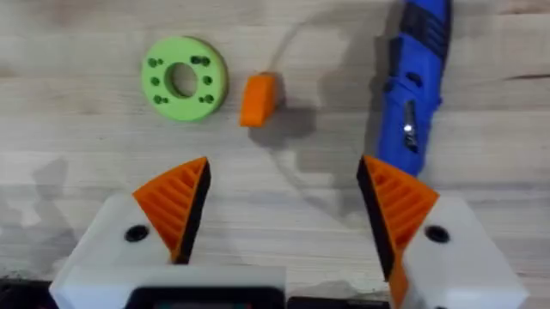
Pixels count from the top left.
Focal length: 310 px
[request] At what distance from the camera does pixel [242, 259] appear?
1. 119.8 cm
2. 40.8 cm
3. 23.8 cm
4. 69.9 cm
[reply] 2
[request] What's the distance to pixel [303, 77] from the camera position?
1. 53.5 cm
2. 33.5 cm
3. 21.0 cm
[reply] 2
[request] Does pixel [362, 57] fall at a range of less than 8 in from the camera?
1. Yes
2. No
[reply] 2
